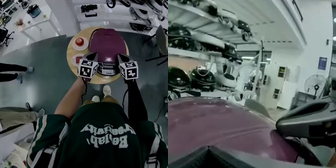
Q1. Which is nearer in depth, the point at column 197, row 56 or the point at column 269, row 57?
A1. The point at column 197, row 56.

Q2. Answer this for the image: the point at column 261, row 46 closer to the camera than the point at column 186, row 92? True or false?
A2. False.

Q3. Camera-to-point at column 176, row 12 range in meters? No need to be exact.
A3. About 0.83 m.

